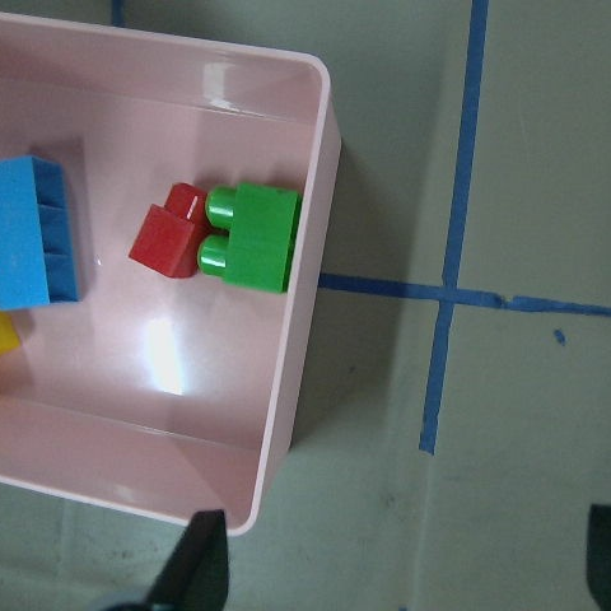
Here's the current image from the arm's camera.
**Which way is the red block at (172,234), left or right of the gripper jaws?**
left

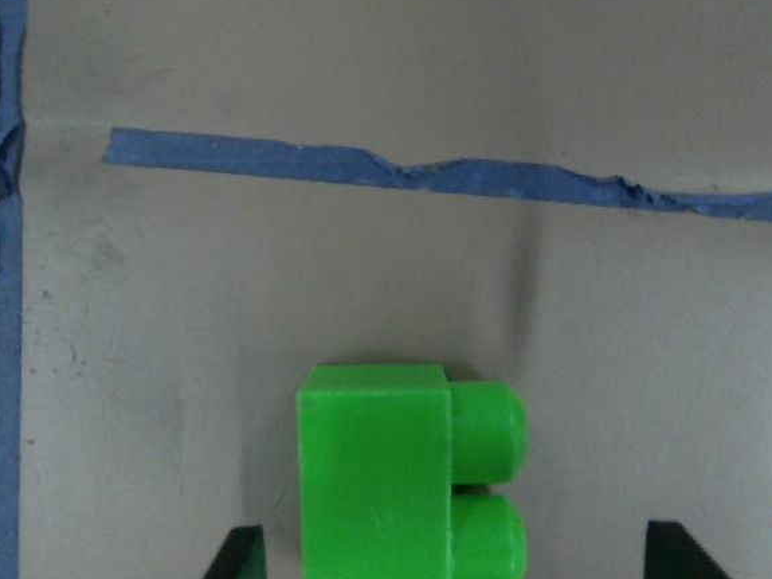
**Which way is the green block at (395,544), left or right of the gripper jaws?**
left

